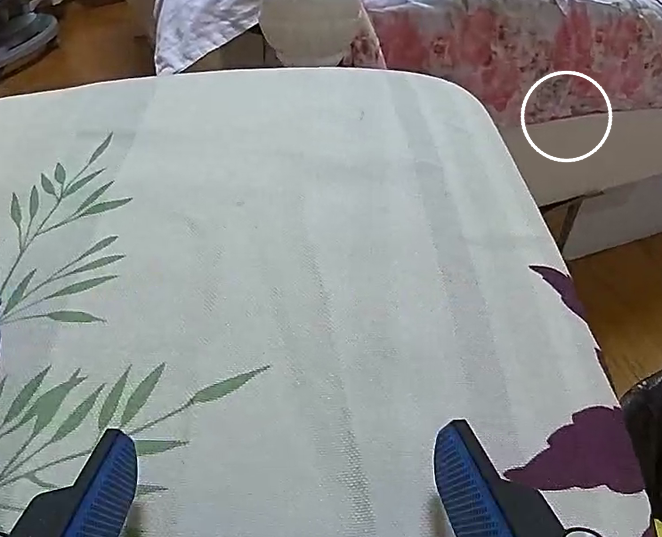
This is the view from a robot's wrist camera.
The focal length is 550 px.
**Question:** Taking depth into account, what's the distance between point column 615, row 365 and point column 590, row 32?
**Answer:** approx. 23.4 inches

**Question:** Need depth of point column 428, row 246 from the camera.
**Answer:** approx. 7.2 inches

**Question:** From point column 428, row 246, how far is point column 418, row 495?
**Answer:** approx. 3.5 inches

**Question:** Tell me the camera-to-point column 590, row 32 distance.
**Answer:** approx. 24.0 inches

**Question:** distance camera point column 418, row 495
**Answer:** approx. 4.8 inches

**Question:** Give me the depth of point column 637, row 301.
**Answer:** approx. 40.0 inches

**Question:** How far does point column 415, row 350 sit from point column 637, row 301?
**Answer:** approx. 41.9 inches

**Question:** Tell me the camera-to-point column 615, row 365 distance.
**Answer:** approx. 35.6 inches

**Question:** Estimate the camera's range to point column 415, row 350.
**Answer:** approx. 6.0 inches

